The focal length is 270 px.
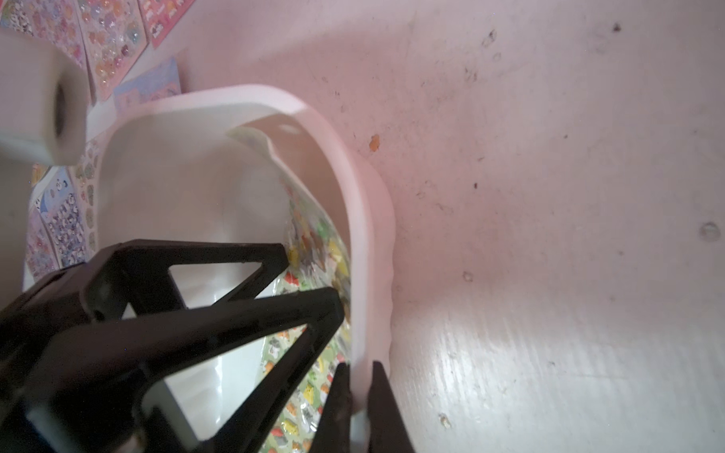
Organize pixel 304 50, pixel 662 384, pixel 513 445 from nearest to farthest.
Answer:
1. pixel 662 384
2. pixel 513 445
3. pixel 304 50

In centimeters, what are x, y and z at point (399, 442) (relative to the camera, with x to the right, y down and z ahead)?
(0.8, 4.6, 6.2)

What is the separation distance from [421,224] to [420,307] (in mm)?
40

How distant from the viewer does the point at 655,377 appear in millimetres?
102

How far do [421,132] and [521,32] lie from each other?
0.05 m

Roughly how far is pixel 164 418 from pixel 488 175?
146mm

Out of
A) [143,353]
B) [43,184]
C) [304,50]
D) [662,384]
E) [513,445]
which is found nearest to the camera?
[143,353]

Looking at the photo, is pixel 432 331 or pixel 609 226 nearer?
pixel 609 226

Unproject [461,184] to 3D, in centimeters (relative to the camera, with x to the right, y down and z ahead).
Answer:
(4.6, -1.9, 12.6)

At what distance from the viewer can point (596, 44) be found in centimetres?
10.3

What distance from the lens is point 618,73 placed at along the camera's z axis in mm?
101

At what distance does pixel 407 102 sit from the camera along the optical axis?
0.442ft

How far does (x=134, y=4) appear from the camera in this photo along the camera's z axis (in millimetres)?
229

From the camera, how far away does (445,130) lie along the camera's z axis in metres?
0.13

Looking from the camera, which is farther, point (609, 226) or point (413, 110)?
point (413, 110)

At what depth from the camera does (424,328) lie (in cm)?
13.8

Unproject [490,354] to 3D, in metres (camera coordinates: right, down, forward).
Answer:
(0.059, 0.055, 0.126)

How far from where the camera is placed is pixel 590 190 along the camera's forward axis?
0.350ft

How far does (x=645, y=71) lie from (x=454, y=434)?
16.4 cm

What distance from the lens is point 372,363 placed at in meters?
0.08

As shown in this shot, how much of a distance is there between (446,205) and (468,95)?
1.88 inches

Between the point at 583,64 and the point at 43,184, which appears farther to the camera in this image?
the point at 43,184

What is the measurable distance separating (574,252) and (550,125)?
0.162ft
